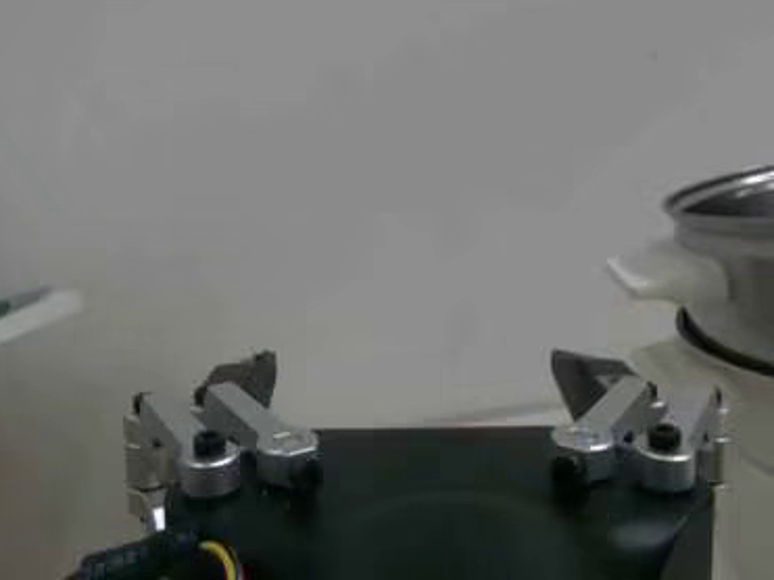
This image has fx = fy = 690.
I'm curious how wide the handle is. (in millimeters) 57 mm
